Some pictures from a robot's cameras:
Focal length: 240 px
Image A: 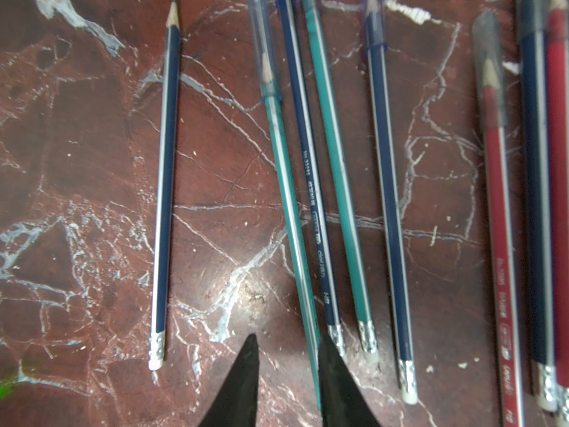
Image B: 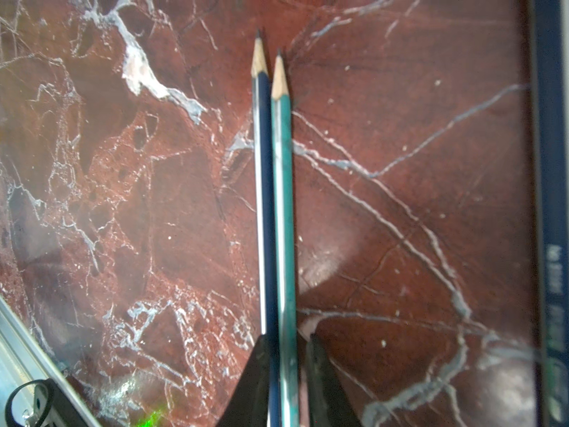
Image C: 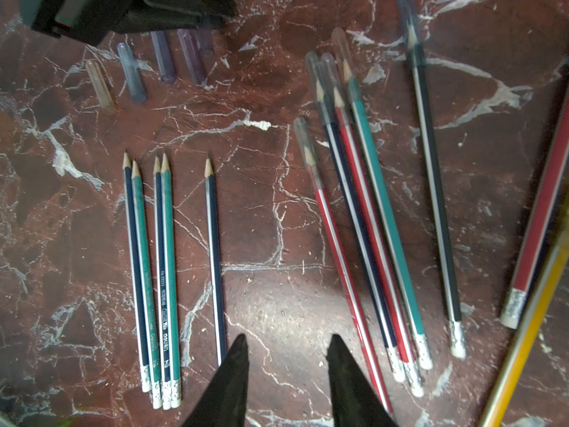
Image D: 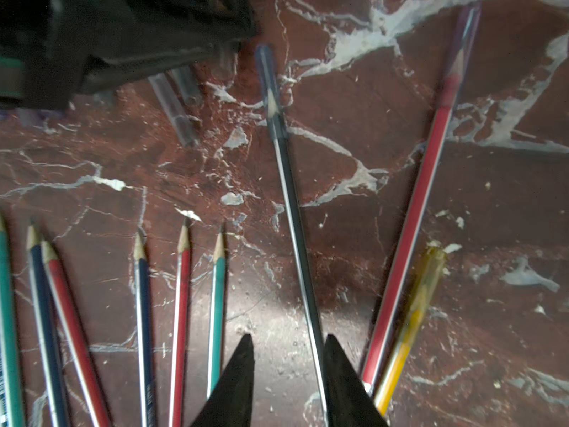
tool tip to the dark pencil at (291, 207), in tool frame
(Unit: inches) 0.1 right; 1.2 up; 2.1 forward
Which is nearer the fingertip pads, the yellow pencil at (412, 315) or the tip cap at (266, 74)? yellow pencil
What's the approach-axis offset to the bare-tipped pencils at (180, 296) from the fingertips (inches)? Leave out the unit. 1.6
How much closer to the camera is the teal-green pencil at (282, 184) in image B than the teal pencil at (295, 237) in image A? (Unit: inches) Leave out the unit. 1.1
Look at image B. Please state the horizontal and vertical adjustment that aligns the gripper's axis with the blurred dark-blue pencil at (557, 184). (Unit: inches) 2.6 right; 2.6 up
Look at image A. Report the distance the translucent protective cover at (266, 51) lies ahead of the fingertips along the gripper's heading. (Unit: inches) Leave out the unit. 2.9
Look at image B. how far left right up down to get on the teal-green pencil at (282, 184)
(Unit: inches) 0.1 left; 2.2 up
